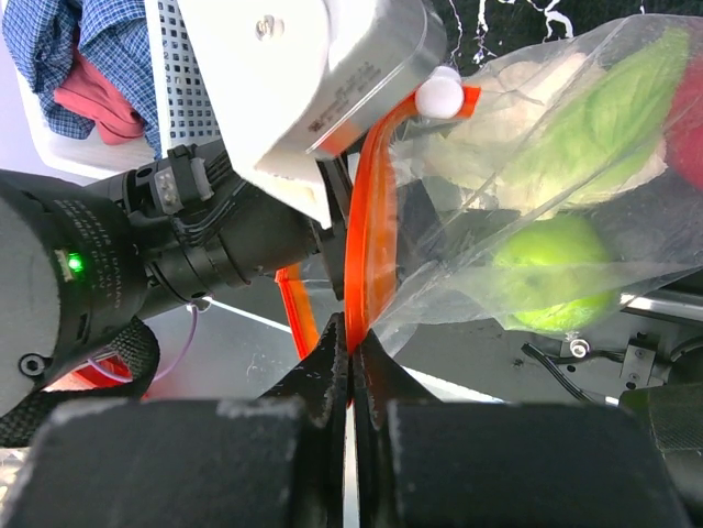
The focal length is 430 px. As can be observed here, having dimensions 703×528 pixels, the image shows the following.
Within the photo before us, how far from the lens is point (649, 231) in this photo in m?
0.260

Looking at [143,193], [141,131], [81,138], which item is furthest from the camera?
[81,138]

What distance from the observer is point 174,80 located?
0.416 meters

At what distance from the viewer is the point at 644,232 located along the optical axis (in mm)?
259

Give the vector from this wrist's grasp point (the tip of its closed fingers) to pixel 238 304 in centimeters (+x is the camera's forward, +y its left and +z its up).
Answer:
(44.2, 15.9, -2.9)

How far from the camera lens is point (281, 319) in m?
0.542

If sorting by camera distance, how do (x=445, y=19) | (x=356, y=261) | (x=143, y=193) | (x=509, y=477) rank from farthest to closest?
(x=445, y=19) > (x=143, y=193) > (x=356, y=261) > (x=509, y=477)

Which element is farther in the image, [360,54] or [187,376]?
[187,376]

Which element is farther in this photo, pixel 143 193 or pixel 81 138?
pixel 81 138

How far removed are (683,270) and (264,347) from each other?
46.6cm

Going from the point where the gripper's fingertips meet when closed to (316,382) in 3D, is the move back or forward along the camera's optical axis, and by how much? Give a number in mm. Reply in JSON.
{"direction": "back", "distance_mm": 62}

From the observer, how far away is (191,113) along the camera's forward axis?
0.448 metres

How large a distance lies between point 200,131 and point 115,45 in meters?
0.115

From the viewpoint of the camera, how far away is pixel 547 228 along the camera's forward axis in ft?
0.808

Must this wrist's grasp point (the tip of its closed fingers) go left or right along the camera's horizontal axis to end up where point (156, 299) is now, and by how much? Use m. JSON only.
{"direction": "left", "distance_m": 0.074}

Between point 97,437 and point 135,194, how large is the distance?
143 millimetres

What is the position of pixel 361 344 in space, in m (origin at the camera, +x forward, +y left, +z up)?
(0.113, -0.002, -0.020)

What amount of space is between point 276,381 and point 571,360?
1.262ft

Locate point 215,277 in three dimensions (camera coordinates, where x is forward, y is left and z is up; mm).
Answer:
(163, 53, -3)

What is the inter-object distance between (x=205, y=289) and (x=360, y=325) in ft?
0.253

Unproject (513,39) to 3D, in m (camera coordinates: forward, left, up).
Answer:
(0.305, -0.113, 0.164)

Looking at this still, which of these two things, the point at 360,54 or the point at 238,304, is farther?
the point at 238,304

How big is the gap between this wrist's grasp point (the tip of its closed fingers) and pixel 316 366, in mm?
53

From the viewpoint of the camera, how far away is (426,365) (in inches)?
16.70

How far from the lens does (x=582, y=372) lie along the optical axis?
329 millimetres

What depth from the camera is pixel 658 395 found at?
0.207m
